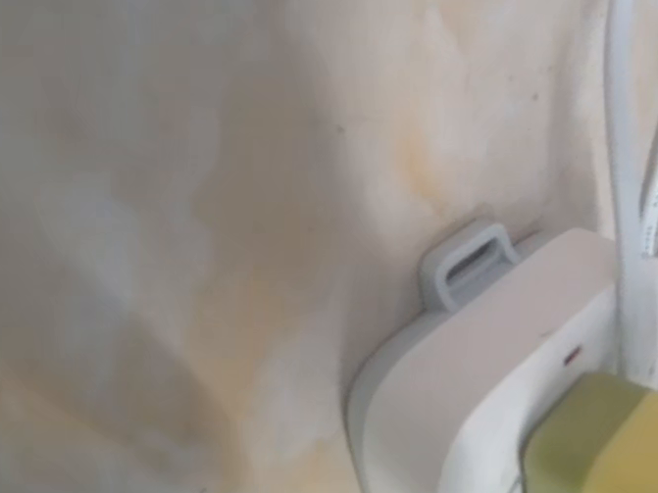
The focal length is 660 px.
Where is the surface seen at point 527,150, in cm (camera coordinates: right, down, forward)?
(4.3, -1.9, 14.0)

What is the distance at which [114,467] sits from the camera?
0.10 meters

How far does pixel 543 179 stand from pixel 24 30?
10.7 cm

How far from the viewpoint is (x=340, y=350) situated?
0.12 meters

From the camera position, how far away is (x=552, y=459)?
12.0cm

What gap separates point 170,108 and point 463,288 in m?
0.07

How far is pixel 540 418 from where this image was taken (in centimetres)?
12.5

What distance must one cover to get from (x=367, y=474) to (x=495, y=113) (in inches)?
2.86

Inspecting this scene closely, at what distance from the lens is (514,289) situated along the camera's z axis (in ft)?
0.43

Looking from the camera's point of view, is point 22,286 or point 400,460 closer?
point 22,286

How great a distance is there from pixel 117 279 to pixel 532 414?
79 mm

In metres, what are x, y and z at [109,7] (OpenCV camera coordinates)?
(-0.025, -0.026, 0.083)

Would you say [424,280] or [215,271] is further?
[424,280]

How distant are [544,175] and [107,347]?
0.328 ft

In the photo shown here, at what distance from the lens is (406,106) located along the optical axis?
116 mm

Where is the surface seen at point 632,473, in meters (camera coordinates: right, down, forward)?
(0.057, 0.040, 0.114)

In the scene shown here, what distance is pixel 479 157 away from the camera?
131 mm

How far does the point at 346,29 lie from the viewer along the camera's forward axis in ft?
0.34

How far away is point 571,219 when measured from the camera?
159 mm

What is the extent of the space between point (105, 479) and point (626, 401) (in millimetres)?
96
